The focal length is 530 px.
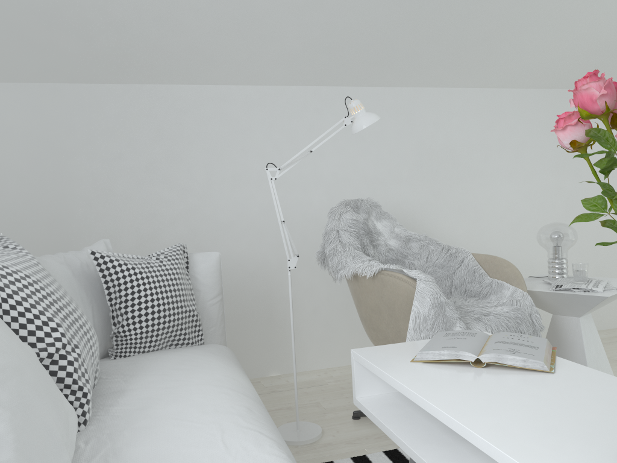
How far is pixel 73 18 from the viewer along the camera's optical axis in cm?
238

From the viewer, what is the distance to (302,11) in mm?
2583

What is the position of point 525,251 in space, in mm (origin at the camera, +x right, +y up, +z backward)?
(1399, -127, -3452)

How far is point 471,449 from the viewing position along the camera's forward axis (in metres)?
1.18

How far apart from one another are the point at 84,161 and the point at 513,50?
96.7 inches

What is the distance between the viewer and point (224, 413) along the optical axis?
1.28 metres

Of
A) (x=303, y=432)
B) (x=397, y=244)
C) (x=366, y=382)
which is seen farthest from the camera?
(x=397, y=244)

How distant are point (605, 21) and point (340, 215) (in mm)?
1978

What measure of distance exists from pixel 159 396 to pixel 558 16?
2.84 metres

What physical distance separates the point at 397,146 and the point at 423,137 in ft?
0.61

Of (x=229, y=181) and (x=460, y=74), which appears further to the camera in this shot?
(x=460, y=74)

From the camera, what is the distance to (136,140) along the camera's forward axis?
2784 millimetres

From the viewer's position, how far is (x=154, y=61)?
2672 mm

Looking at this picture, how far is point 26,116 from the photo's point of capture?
2.64 metres

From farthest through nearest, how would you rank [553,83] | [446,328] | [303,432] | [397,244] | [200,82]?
1. [553,83]
2. [200,82]
3. [397,244]
4. [303,432]
5. [446,328]

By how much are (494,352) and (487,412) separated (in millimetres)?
293

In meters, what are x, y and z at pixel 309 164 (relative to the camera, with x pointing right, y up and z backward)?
(0.01, 0.38, -3.04)

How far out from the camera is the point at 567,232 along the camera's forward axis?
8.30ft

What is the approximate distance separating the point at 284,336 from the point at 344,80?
4.91 ft

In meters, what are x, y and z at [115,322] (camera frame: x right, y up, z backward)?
(-0.66, -0.31, -1.84)

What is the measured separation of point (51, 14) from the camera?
2342 millimetres

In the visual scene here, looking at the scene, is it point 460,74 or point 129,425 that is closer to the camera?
point 129,425
